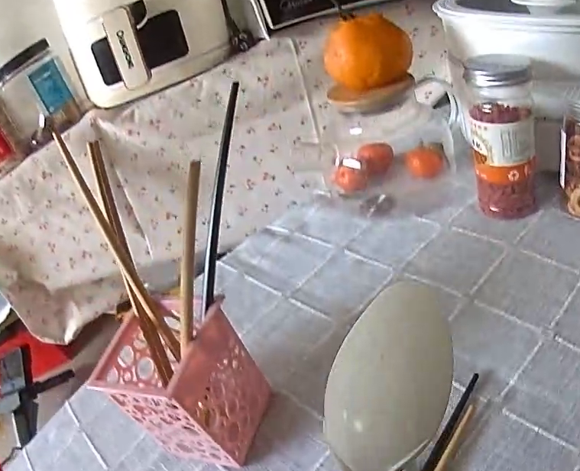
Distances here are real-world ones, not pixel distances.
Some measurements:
Input: How long would a straight line from the spot at (21,279) to the spot at (238,362) be? Roughly is fine. Reply in plain English.
Output: The segment joining the spot at (21,279) and the spot at (238,362) has a length of 59cm.
Input: How long would a straight line from the spot at (64,212) to the spot at (413,324) be? Roughly is fine. Reply in plain English.
Output: The segment joining the spot at (64,212) and the spot at (413,324) has a length of 69cm.
Input: How long would a straight line from the spot at (363,79) to the spot at (348,208) be? Roughly is fine. Reply in plain English.
Output: The segment joining the spot at (363,79) and the spot at (348,208) has a length of 15cm.
Input: What's the distance to the spot at (348,208) from the camera position? Roughly is fine. Reply in plain English.
Output: In this image, the depth of the spot at (348,208) is roughly 50cm.
